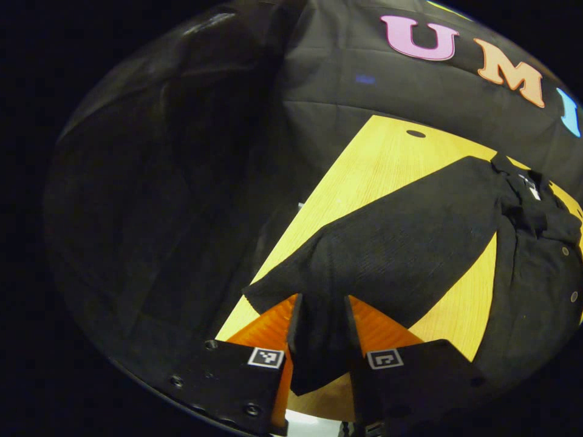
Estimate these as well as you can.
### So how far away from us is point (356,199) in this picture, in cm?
21.1

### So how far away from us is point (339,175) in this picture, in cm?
25.2

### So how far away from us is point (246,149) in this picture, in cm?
58.4

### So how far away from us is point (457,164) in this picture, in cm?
24.0

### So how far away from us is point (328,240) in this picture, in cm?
16.8

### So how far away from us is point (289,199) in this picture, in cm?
94.1

